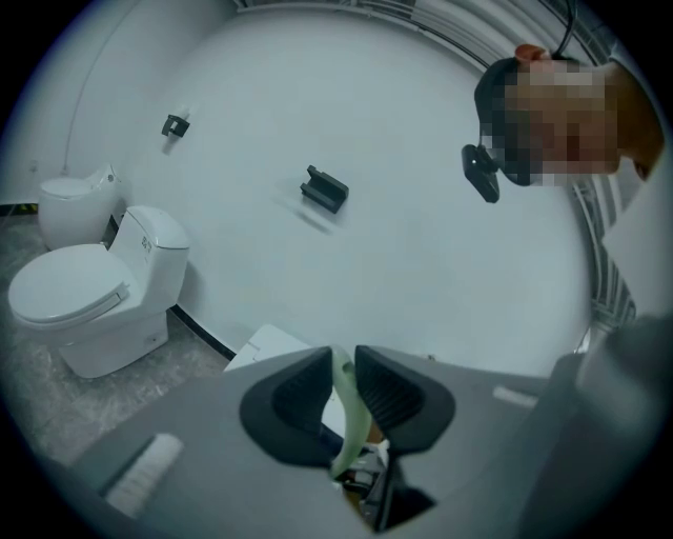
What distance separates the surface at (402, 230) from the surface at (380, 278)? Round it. 23 cm
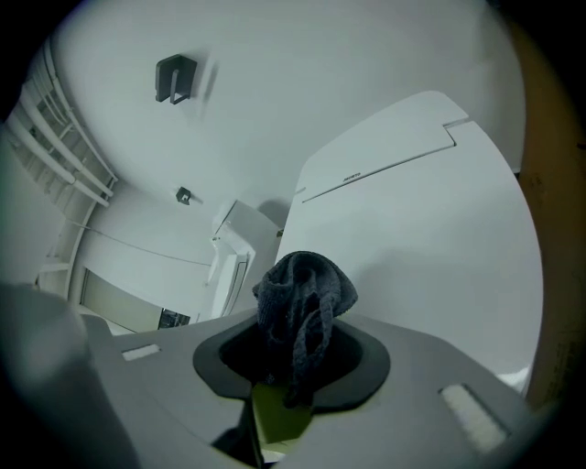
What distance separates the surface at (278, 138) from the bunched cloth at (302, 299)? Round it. 58 cm
